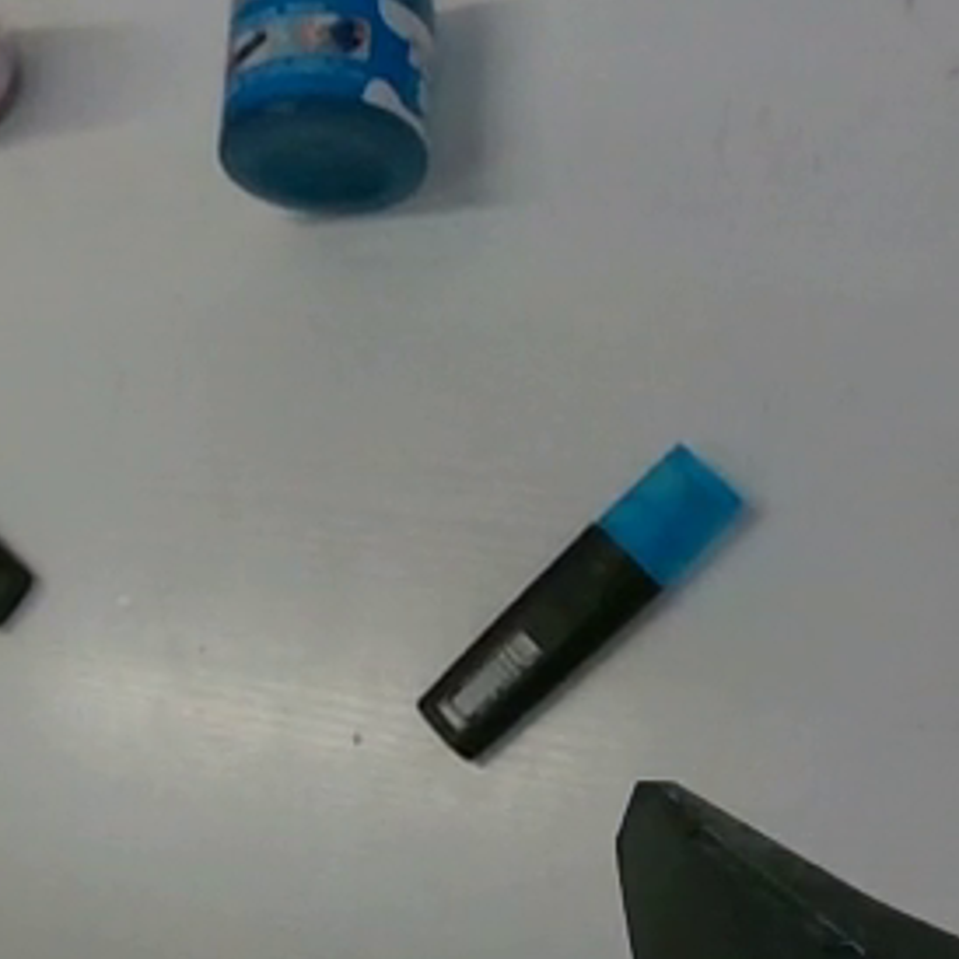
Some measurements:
Judging by the image, how wide do you think the marker seen at (x=645, y=544) is? [centimetres] Use a full sentence.
Answer:
The physical width of the marker seen at (x=645, y=544) comes out to 2.5 cm.
What length does the marker seen at (x=645, y=544) have? [centimetres] Use a full sentence.
Answer:
From one end to the other, the marker seen at (x=645, y=544) is roughly 10.2 cm.
Report the depth value at the marker seen at (x=645, y=544). [centimetres] Use a full sentence.
Answer:
The camera sees the marker seen at (x=645, y=544) at a depth of 37.4 cm.
